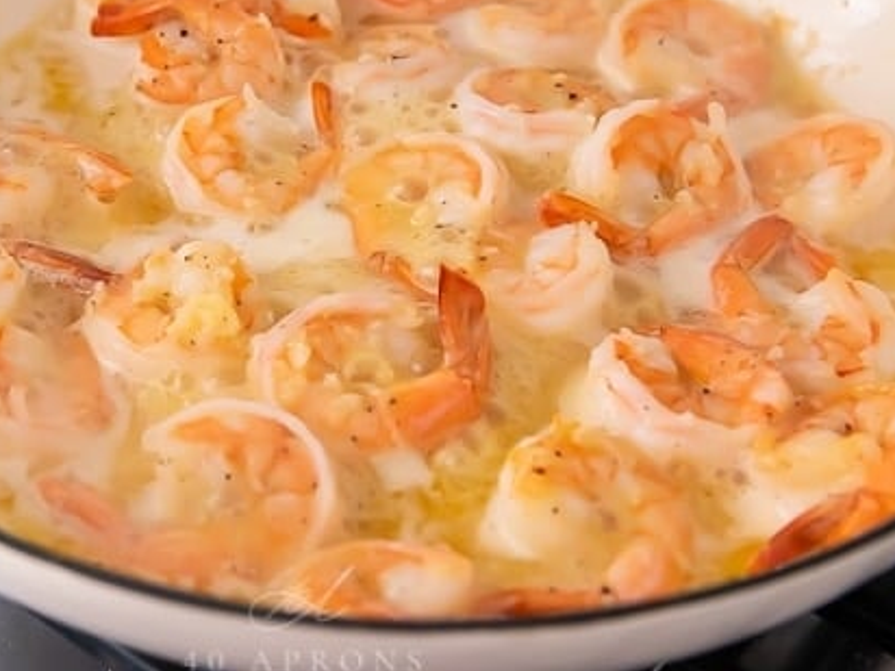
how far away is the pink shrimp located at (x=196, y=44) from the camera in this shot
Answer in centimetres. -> 70.4 cm
